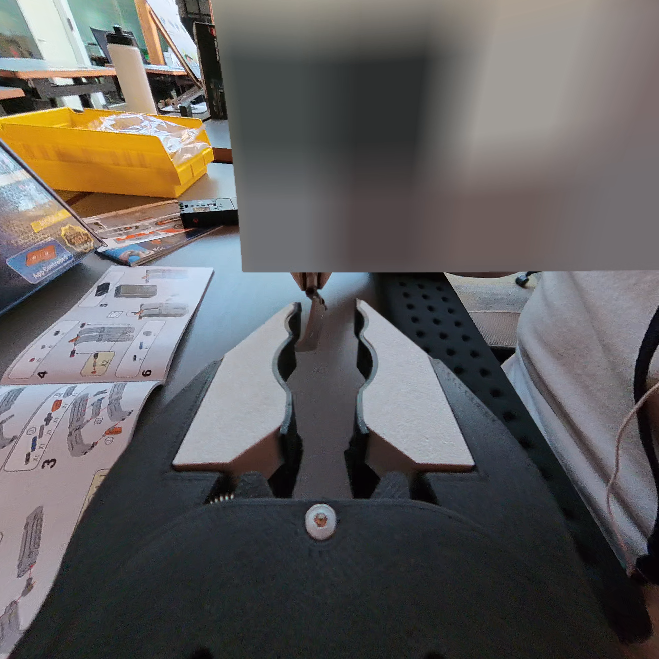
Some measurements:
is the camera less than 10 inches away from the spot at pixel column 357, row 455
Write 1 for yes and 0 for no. 1
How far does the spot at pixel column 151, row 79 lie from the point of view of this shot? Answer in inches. 137.7
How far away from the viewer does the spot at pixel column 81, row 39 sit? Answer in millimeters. 4699
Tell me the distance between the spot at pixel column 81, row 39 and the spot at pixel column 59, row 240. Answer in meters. 7.626
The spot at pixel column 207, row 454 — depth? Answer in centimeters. 6.5
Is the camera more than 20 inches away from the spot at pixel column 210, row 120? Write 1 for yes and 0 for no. 1
